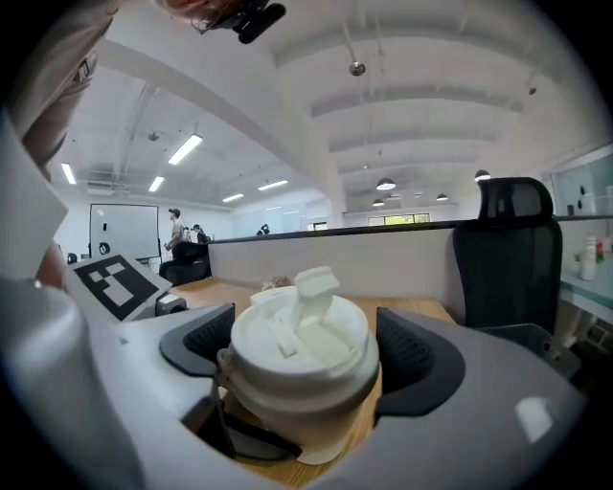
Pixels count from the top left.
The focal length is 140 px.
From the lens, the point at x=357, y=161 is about 460 cm away.
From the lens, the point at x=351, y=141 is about 367 cm away.
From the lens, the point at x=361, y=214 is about 609 cm away.
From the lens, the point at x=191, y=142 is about 186 cm away.
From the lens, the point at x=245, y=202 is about 610 cm away.
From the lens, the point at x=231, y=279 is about 82 cm away.
